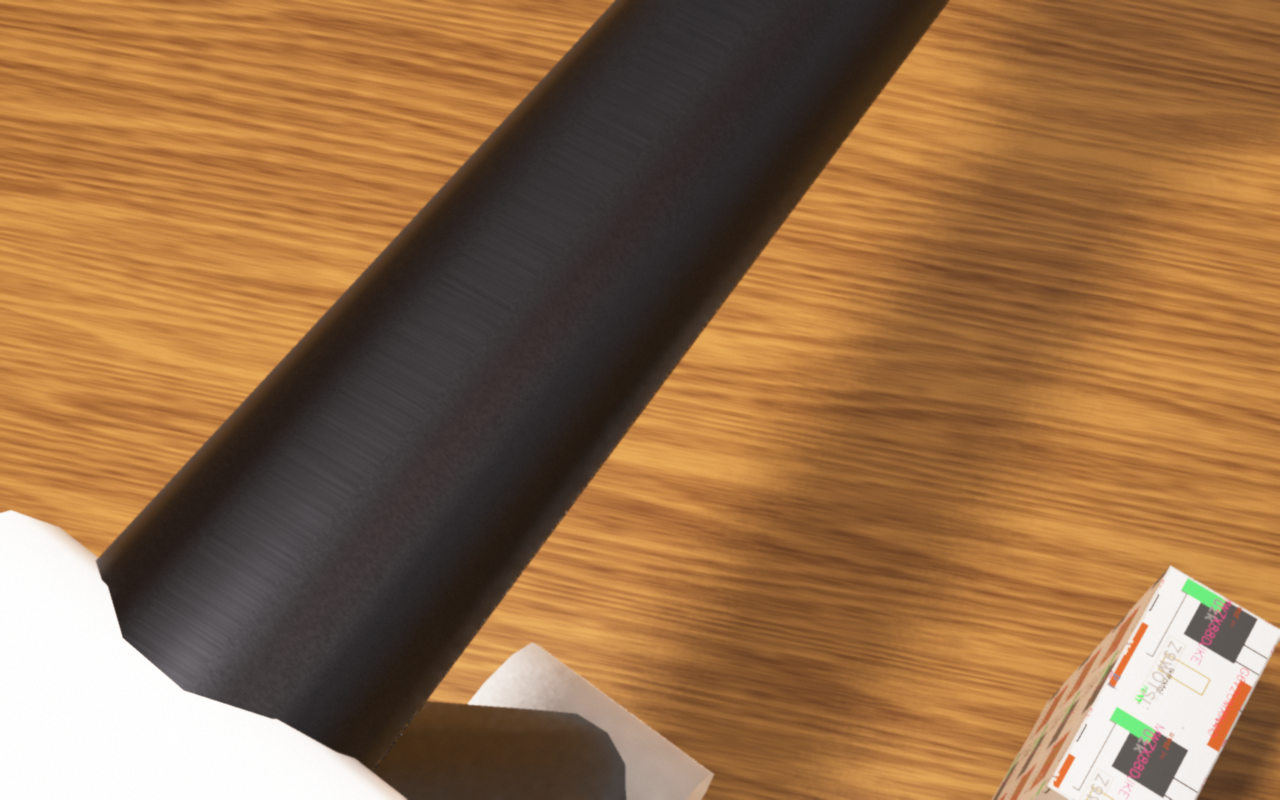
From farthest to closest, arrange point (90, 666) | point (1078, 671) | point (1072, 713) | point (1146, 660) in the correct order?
1. point (1078, 671)
2. point (1072, 713)
3. point (1146, 660)
4. point (90, 666)

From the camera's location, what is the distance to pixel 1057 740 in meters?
0.59

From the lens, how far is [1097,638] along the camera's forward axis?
0.75 m

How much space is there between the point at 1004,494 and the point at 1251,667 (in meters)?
0.23

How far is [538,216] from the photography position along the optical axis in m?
0.27

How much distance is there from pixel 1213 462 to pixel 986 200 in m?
0.17

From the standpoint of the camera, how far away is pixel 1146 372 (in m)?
0.80

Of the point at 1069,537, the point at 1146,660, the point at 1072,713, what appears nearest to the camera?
the point at 1146,660

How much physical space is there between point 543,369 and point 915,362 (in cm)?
56.4

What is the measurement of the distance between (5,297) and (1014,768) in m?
0.50

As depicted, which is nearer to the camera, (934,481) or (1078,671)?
(1078,671)

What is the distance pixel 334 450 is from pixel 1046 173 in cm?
66.1

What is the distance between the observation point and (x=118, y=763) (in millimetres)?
206

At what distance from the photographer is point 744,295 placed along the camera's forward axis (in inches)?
32.12

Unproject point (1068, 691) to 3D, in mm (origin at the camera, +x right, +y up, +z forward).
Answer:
(165, -112, 666)

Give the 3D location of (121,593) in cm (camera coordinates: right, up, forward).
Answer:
(-6.9, -2.6, 22.8)

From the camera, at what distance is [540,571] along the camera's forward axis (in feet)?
2.49

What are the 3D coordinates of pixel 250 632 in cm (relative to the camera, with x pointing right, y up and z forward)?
(-5.1, -3.0, 22.5)

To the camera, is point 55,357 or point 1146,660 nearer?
point 1146,660

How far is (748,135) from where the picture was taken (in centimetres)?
29.0

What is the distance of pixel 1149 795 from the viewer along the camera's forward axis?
0.54m

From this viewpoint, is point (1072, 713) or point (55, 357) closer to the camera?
point (1072, 713)

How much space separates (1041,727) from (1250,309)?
0.25 meters
